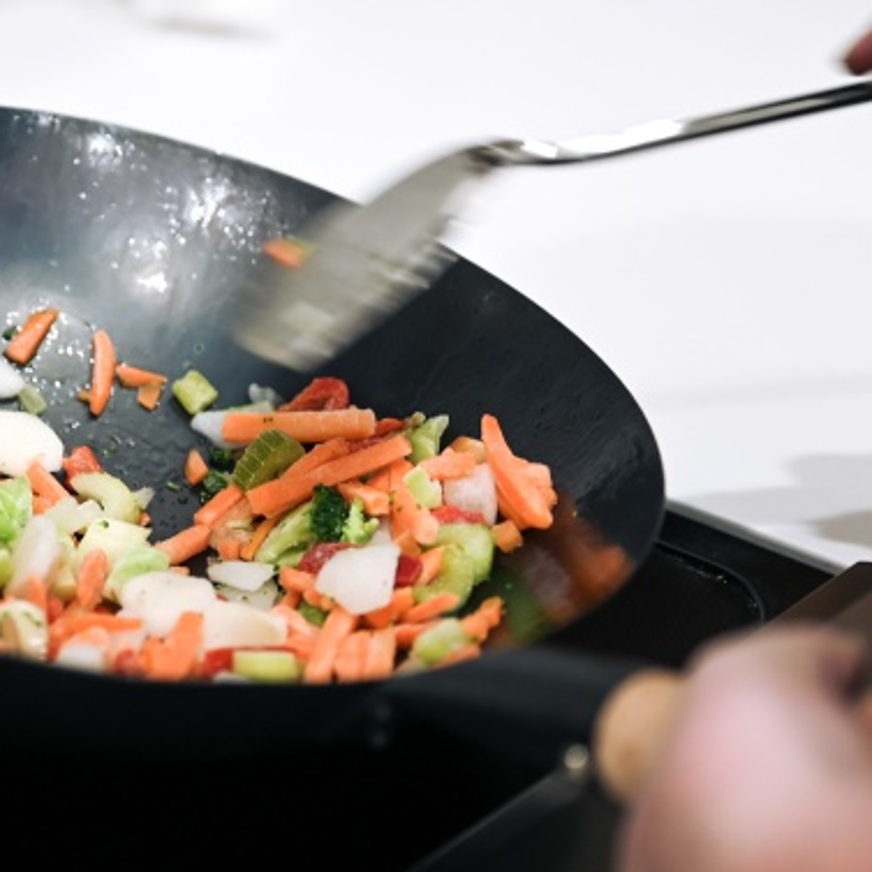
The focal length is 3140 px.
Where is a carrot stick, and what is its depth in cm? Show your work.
Position in the image: (299, 424)
Endpoints: (223, 426), (375, 424)
Span in pixels = √((375 - 223)² + (426 - 424)²) = 152 px
True span ≈ 4.2 cm
Depth = focal length · true span / span in pixels = 3140 · 4.2 / 152 = 86.8 cm
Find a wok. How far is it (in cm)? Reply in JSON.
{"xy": [86, 260], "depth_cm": 91.2}
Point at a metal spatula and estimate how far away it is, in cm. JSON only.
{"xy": [436, 190], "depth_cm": 84.2}
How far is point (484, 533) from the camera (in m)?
0.803
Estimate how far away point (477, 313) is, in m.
0.859
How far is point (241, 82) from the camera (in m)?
1.218
